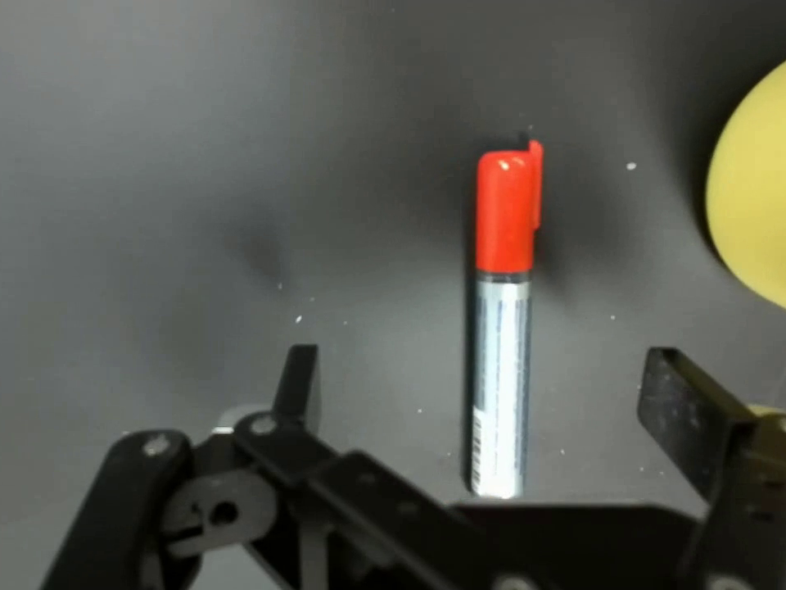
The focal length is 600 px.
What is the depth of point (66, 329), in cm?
20.3
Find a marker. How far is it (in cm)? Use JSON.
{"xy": [508, 169], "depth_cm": 18.3}
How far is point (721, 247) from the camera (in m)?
0.197
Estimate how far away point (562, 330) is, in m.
0.213
